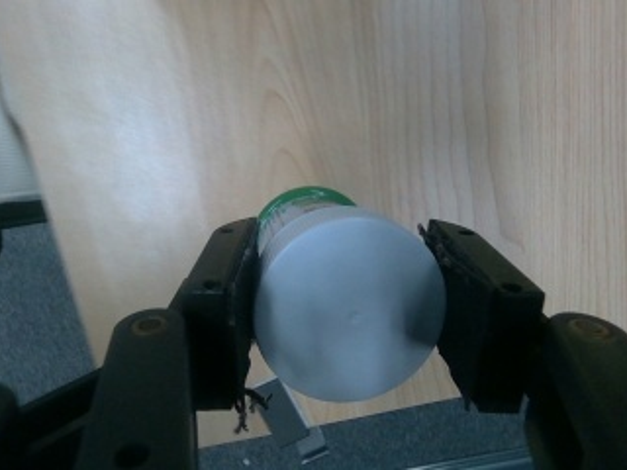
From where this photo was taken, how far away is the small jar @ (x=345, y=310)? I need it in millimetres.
83mm from the camera.
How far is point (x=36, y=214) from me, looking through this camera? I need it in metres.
It's roughly 0.354m from the lens.
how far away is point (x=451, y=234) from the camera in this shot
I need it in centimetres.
Roughly 9.6cm from the viewpoint.
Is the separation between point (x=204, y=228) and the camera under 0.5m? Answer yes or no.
yes
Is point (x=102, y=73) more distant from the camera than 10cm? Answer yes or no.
yes
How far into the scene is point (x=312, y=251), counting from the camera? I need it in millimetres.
Around 81mm.
